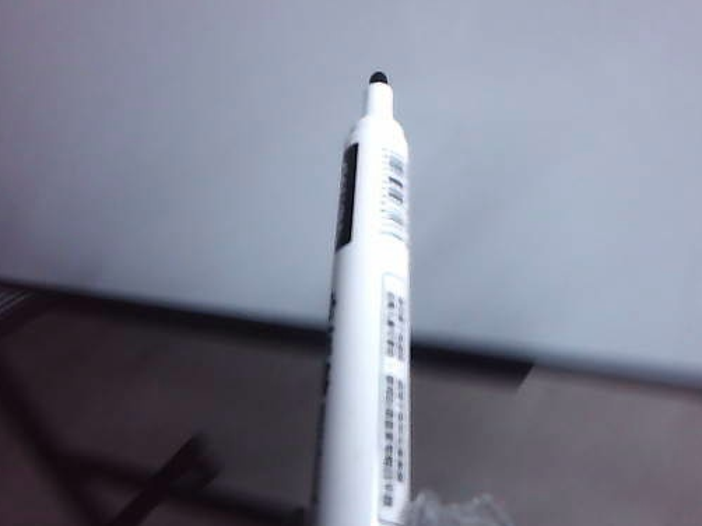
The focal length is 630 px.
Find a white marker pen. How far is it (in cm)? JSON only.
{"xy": [361, 490], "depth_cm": 8.5}
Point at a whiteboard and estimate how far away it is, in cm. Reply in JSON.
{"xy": [631, 116], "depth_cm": 38.7}
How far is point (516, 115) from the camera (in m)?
0.42
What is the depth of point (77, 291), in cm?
75.3
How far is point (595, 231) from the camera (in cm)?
44.0
